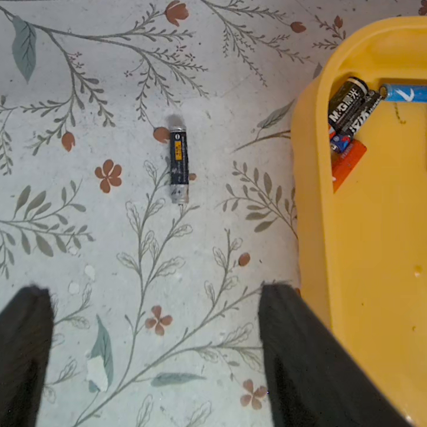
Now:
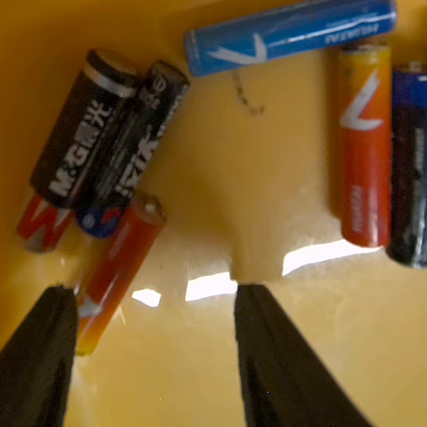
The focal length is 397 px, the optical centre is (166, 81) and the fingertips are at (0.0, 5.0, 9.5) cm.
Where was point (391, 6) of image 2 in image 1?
out of view
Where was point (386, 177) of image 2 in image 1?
out of view
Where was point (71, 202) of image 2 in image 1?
[336, 126]
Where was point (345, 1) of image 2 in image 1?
out of view
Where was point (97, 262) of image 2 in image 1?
[334, 157]
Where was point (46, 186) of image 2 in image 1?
[329, 115]
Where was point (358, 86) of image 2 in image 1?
out of view
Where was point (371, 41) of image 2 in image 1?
out of view
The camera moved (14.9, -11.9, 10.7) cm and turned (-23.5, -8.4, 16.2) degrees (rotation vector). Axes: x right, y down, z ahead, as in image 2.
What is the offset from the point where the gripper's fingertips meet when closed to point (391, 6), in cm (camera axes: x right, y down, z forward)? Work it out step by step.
Match in image 1: out of view, so can't triangulate
Depth by eye ≈ 7.9 cm
Right of the camera = (x − centre x) × depth ÷ focal length = (391 − 166) × 7.9 ÷ 397 = 4.5 cm
Down from the camera = (y − centre y) × depth ÷ focal length = (6 − 81) × 7.9 ÷ 397 = -1.5 cm
Offset = (right, down, depth) − fingertips = (4.5, -1.5, 7.9) − (0.0, 5.0, 9.5) = (4.5, -6.5, -1.6) cm
Would closing now pinch that exact spot? no
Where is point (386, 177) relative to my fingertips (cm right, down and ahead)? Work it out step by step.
Match in image 1: out of view, so can't triangulate
Depth by eye ≈ 8.6 cm
Right of the camera = (x − centre x) × depth ÷ focal length = (386 − 166) × 8.6 ÷ 397 = 4.8 cm
Down from the camera = (y − centre y) × depth ÷ focal length = (177 − 81) × 8.6 ÷ 397 = 2.1 cm
Offset = (right, down, depth) − fingertips = (4.8, 2.1, 8.6) − (0.0, 5.0, 9.5) = (4.8, -2.9, -0.9) cm
Would closing now pinch that exact spot? no
